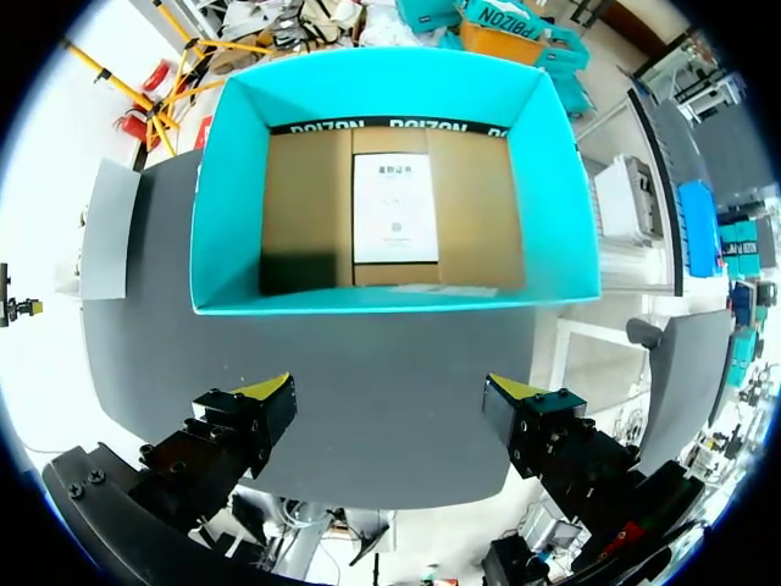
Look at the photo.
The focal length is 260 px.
**the white label at (394, 219) how wide
Answer in a sentence.**
The real-world width of the white label at (394, 219) is close to 111 millimetres.

**How long would a straight line from the teal box at (275, 98) to the white label at (394, 219) be? Answer in a sentence.**
The distance of the teal box at (275, 98) from the white label at (394, 219) is about 249 millimetres.

